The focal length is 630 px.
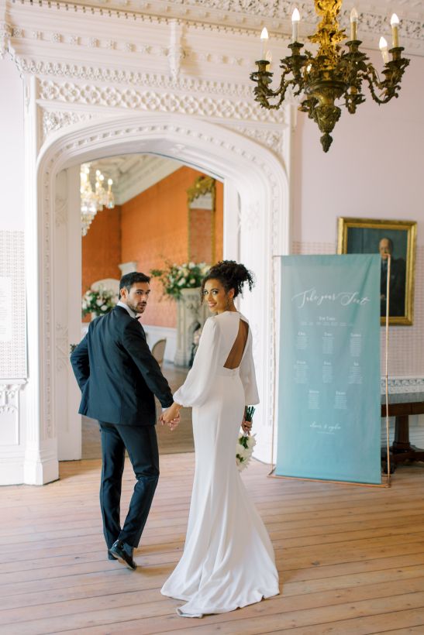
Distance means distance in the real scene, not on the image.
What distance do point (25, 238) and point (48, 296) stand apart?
0.60m

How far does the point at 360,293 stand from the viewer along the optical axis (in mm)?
6086

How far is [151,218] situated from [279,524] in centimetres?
1395

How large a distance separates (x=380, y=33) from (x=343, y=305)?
3308 millimetres

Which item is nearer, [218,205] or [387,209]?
[387,209]

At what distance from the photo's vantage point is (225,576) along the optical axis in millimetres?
3543

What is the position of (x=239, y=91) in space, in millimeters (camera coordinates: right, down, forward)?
(297, -2406, 6711)

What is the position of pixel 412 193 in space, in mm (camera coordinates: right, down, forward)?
(2333, -1446, 7324)

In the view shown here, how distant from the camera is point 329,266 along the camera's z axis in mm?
6164

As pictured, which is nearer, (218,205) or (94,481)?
(94,481)

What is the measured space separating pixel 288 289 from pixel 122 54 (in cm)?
287

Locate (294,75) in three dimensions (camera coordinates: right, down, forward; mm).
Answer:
(474, -1386, 3605)

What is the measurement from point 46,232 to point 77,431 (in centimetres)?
219

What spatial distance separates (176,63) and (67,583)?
4.95 metres

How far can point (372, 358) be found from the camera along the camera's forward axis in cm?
604

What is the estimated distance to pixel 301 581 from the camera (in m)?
3.88

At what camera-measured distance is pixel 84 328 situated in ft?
53.5

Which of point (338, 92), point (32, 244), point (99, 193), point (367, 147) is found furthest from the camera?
point (99, 193)

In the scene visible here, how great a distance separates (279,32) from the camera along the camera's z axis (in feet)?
22.2

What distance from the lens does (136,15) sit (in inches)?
247

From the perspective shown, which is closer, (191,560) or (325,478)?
(191,560)

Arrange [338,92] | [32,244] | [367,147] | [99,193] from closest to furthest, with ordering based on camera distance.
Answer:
1. [338,92]
2. [32,244]
3. [367,147]
4. [99,193]

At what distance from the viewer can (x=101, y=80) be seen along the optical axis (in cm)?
626
